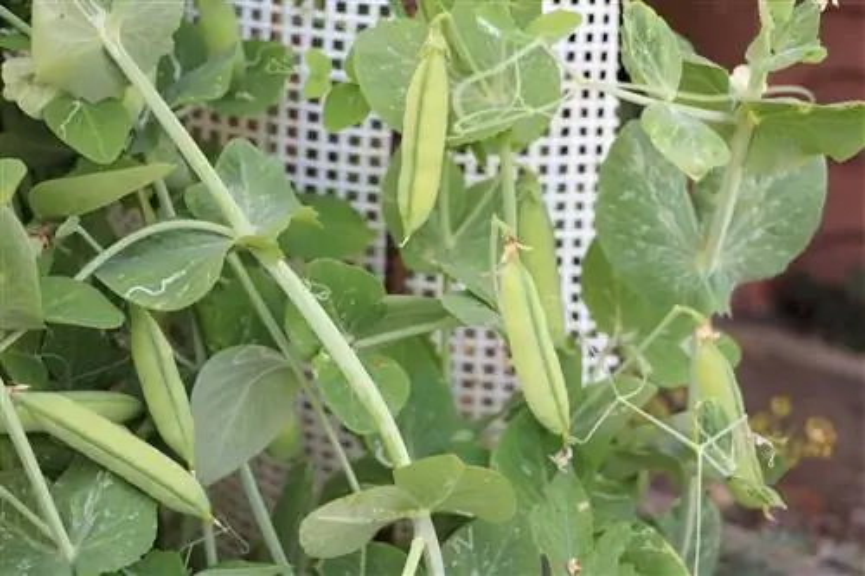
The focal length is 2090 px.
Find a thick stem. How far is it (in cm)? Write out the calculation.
Pixel: (263, 518)
Edges: (243, 466), (286, 575)
Span in the image = √((286 − 243)² + (575 − 466)²) = 117 px
Actual span ≈ 4.3 cm
Distance = focal length × actual span ÷ span in the image = 2090 × 4.3 ÷ 117 = 76.8 cm
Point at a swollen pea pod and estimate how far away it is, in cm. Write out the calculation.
Pixel: (424, 134)
Edges: (407, 239), (436, 19)
Span in the image = √((436 − 407)² + (239 − 19)²) = 222 px
Actual span ≈ 7.4 cm
Distance = focal length × actual span ÷ span in the image = 2090 × 7.4 ÷ 222 = 69.7 cm
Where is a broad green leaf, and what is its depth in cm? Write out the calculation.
Pixel: (649, 222)
Edges: (620, 132), (675, 301)
Span in the image = √((675 − 620)² + (301 − 132)²) = 178 px
Actual span ≈ 6.7 cm
Distance = focal length × actual span ÷ span in the image = 2090 × 6.7 ÷ 178 = 78.7 cm
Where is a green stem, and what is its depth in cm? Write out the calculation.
Pixel: (293, 365)
Edges: (232, 255), (358, 490)
Span in the image = √((358 − 232)² + (490 − 255)²) = 267 px
Actual span ≈ 9.6 cm
Distance = focal length × actual span ÷ span in the image = 2090 × 9.6 ÷ 267 = 75.1 cm
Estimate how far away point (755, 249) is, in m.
0.797
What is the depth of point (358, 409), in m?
0.707
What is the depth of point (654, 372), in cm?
80.5
